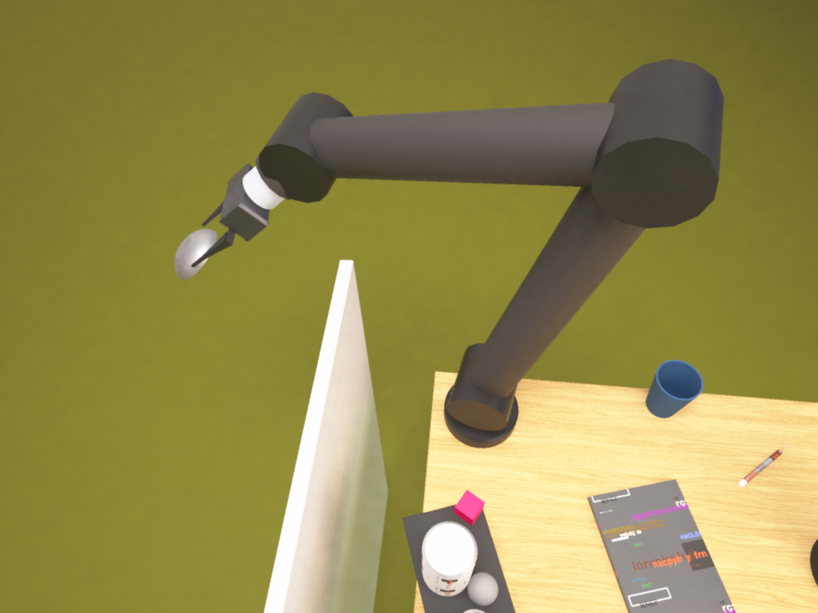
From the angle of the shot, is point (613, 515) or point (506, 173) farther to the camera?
point (613, 515)

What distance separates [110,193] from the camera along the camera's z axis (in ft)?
8.619

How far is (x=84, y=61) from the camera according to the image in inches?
125.87

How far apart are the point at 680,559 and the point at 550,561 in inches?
8.04

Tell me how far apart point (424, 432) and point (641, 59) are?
234.9 cm

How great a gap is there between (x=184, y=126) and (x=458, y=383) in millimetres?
2418

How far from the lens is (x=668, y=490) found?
3.353ft

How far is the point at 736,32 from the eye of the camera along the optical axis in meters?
3.237

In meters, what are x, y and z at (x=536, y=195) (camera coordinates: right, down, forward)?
(0.546, -0.477, 2.572)

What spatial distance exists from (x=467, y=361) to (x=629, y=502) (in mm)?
360

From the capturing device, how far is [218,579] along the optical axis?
1.725 metres

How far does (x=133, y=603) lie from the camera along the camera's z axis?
5.555 feet

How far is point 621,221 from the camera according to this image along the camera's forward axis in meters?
0.563

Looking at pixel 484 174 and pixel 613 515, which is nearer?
pixel 484 174

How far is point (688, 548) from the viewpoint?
0.968 meters

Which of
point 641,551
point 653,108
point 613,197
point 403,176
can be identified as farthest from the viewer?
point 641,551

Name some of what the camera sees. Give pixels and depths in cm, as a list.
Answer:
- ball (482,588): 76.5 cm
- cup (675,384): 110.3 cm

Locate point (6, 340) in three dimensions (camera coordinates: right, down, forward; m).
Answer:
(-1.475, 0.125, 2.203)
